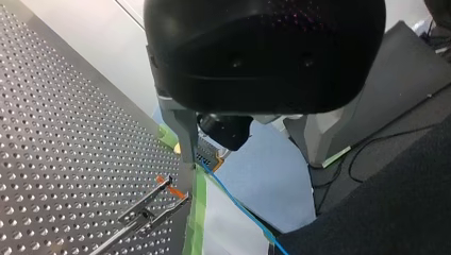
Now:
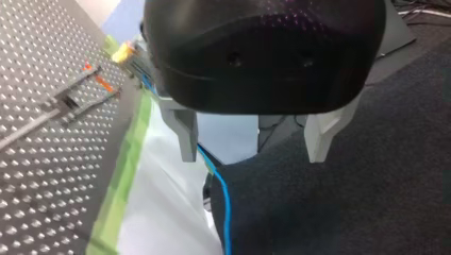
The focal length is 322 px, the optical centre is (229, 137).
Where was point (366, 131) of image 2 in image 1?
[434, 183]
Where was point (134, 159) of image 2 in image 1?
[198, 245]
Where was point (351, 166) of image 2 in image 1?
[426, 224]
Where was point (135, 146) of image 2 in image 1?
[197, 230]
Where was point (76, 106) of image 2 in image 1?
[152, 216]
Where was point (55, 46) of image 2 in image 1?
[119, 146]
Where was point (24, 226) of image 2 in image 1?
out of view
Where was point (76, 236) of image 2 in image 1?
out of view
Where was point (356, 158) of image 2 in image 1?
[431, 215]
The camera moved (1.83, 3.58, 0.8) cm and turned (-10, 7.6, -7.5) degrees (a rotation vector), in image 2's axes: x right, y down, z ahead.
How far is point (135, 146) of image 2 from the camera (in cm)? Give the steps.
In image 1: (197, 230)
Lens distortion: small
Without the rotation = (197, 230) rotated by (10, -7.6, 7.5) degrees = (147, 165)
Shift in y = 165 − 146 = 19 px
Pixels from centre = 165 − 137 = 28 px
Depth = (focal length × move down − pixels from centre × move ahead) / shift = (322 × 3.58 − 28 × 0.8) / 19 = (1152.76 − 22.4) / 19 = 1130.36 / 19 = 59.5 cm
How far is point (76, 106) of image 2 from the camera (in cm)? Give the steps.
In image 1: (152, 216)
Lens distortion: small
Without the rotation = (152, 216) rotated by (10, -7.6, 7.5) degrees = (101, 147)
Shift in y = 147 − 106 = 41 px
Pixels from centre = 147 − 137 = 10 px
Depth = (focal length × move down − pixels from centre × move ahead) / shift = (322 × 3.58 − 10 × 0.8) / 41 = (1152.76 − 8) / 41 = 1144.76 / 41 = 27.9 cm
